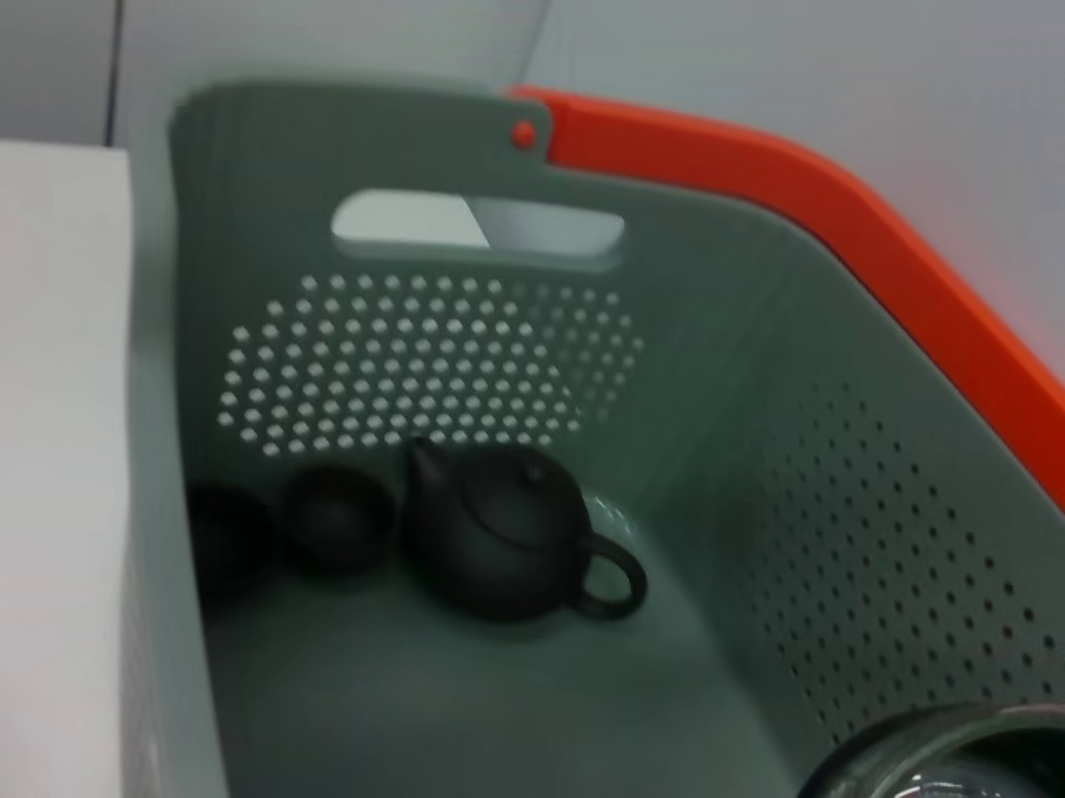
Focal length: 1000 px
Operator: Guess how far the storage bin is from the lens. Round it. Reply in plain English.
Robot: The depth is 0.40 meters.
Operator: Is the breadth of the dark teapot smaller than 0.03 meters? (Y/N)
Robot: N
